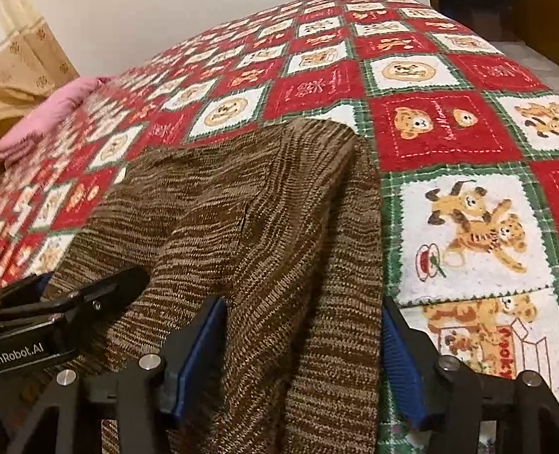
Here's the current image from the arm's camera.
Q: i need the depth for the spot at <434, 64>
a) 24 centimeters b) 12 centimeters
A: a
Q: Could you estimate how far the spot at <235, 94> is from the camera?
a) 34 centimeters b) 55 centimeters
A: a
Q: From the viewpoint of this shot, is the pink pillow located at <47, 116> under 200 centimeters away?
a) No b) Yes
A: b
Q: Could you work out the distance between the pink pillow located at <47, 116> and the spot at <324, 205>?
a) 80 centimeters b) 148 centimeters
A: b
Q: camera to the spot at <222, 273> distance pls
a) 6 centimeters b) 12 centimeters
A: b
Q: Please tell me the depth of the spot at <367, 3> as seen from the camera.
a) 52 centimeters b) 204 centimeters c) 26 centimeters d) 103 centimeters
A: a
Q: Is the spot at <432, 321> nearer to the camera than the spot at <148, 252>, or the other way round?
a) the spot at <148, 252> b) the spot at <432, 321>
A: b
